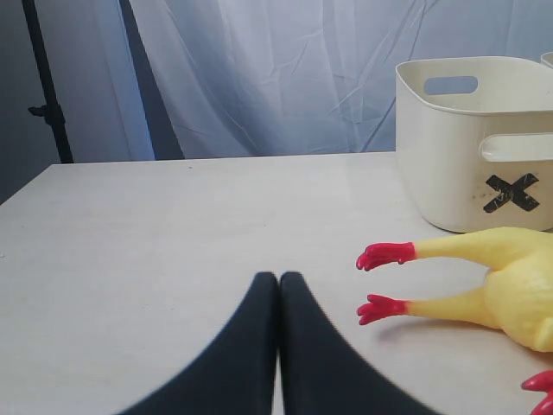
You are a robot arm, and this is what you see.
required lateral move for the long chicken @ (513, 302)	Right
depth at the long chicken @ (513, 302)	12.0 inches
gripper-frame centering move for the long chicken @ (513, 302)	6.6 inches to the right; 4.3 inches down
